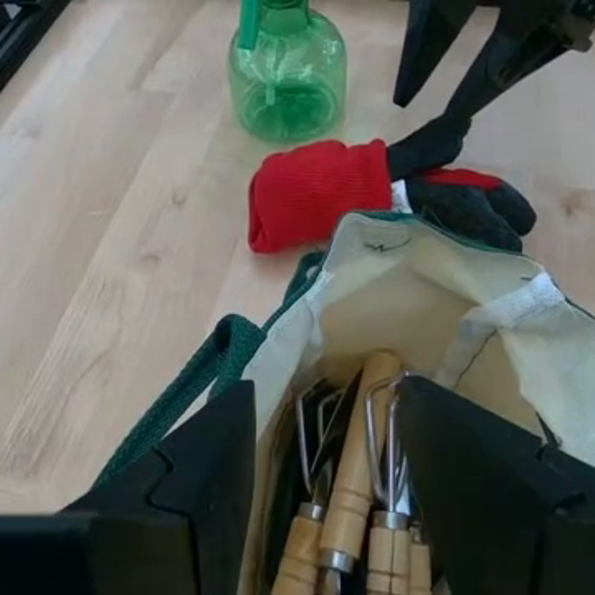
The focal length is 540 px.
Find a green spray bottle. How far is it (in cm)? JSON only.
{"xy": [286, 48], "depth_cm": 36.2}
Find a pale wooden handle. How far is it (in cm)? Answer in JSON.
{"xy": [389, 539], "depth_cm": 20.7}
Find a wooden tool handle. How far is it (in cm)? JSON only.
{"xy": [352, 488], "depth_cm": 20.9}
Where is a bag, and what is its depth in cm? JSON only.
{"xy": [414, 291], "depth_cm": 19.8}
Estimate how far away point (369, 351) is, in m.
0.223
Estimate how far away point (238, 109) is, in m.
0.401
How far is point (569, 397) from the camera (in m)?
0.159
